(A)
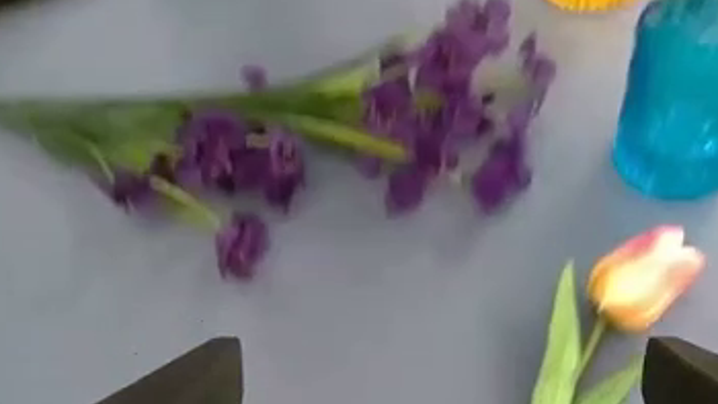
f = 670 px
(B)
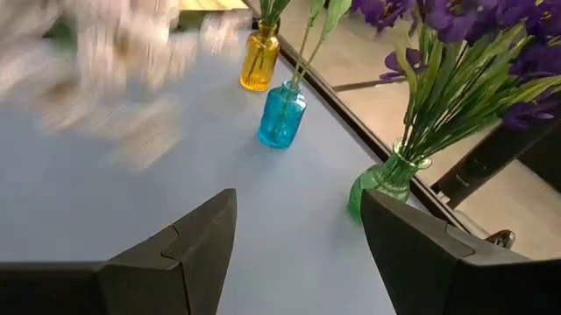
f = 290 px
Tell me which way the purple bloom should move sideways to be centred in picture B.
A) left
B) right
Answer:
A
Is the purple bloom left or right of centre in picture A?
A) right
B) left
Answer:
B
